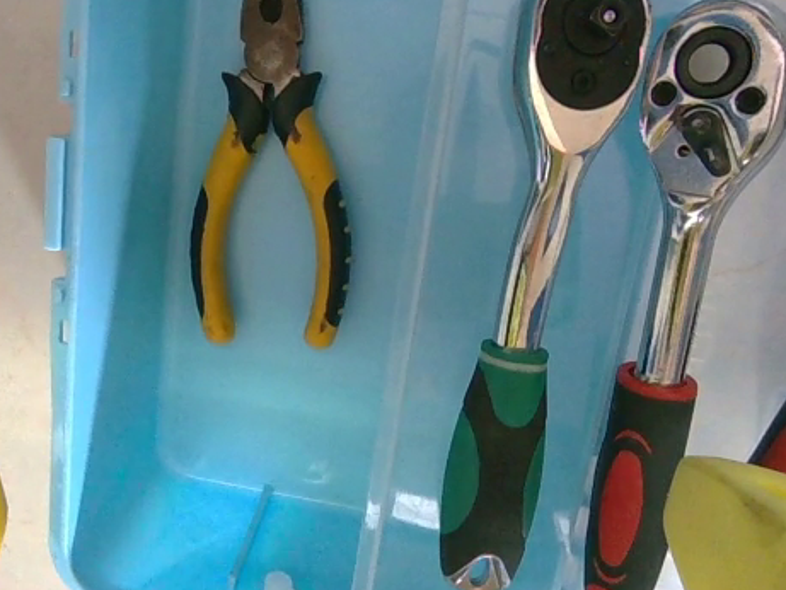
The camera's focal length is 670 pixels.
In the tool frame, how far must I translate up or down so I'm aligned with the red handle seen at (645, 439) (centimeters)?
down by 3.6

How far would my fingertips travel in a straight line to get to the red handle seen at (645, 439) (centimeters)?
9.5

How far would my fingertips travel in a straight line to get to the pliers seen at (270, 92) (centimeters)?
16.0

